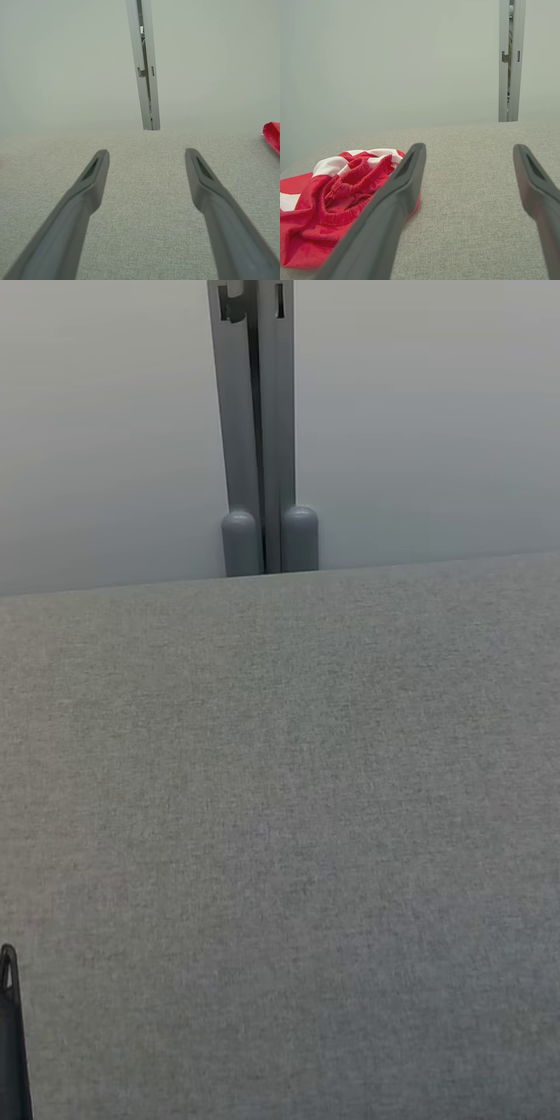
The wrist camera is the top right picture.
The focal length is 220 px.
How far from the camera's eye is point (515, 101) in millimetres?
766

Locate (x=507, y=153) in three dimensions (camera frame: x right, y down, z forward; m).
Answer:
(0.153, 0.024, 0.360)

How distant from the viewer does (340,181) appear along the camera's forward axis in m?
0.262

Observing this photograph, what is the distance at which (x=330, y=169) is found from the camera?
0.298 metres

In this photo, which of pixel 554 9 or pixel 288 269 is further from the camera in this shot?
pixel 554 9

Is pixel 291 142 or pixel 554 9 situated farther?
pixel 291 142

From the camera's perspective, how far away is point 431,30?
709 mm

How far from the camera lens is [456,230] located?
249 millimetres

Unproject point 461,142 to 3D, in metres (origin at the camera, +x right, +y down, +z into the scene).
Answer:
(0.083, 0.004, 0.431)

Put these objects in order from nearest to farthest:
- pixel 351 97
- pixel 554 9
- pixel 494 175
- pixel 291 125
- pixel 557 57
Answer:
pixel 494 175
pixel 554 9
pixel 557 57
pixel 351 97
pixel 291 125

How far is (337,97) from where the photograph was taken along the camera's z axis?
86.8 centimetres

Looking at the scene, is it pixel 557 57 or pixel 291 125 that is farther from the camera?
pixel 291 125

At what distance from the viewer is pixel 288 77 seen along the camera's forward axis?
860 millimetres

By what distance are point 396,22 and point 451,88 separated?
278 millimetres

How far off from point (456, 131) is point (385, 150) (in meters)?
0.185

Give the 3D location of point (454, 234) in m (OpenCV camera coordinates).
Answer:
(0.040, 0.109, 0.246)

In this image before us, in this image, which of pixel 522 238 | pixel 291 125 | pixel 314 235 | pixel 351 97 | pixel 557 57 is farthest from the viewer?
pixel 291 125

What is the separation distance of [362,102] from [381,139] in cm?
39.3

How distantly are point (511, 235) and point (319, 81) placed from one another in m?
0.836

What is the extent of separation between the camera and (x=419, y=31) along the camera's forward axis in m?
0.717

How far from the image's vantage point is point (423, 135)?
0.493m

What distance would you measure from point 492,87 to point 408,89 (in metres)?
0.307

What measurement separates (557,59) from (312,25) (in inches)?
32.56
